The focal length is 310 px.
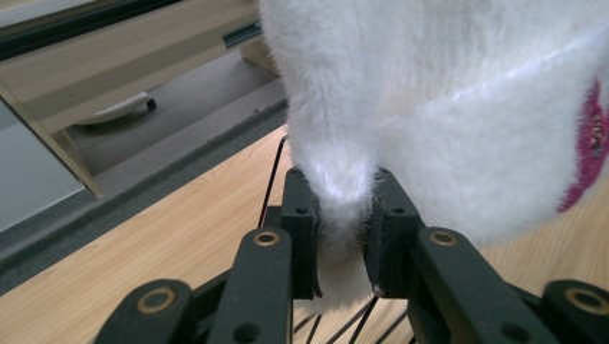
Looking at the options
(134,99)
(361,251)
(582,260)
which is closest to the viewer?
(361,251)

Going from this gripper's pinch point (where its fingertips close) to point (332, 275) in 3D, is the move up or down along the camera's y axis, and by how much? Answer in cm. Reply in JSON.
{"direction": "down", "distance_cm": 2.5}

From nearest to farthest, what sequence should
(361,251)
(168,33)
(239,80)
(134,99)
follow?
(361,251), (168,33), (134,99), (239,80)

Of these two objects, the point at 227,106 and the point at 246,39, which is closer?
the point at 246,39

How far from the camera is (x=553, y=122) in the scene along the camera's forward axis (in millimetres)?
96

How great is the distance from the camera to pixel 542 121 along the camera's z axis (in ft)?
0.315

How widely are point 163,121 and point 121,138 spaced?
0.222m

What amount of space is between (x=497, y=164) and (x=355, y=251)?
0.053m

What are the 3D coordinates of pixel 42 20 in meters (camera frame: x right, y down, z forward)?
(-0.789, -0.457, 0.931)

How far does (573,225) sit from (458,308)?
1.373ft

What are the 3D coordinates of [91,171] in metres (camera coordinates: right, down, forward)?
(-0.997, -0.005, 1.444)

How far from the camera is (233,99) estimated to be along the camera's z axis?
173.4cm

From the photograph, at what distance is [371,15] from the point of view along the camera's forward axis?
0.081 m

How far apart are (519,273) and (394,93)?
1.092ft

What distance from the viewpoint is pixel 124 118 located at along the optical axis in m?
1.729

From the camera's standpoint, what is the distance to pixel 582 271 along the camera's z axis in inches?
12.58

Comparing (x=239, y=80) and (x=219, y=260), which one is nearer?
(x=219, y=260)

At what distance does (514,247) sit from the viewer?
346 mm

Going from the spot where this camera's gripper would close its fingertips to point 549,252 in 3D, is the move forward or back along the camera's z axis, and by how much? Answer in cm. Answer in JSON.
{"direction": "forward", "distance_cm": 22.3}

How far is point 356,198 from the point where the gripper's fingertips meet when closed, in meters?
0.028

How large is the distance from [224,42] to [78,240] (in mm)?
1021

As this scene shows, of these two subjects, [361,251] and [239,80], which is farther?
[239,80]

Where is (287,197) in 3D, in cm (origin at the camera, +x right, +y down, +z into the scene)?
(-0.4, 0.7, 8.3)

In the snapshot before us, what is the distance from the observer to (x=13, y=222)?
1163mm

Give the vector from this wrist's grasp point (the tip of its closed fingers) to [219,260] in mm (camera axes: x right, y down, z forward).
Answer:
(-114, 100, 265)

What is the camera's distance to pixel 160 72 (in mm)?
1285

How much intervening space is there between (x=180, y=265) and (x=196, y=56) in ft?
3.957
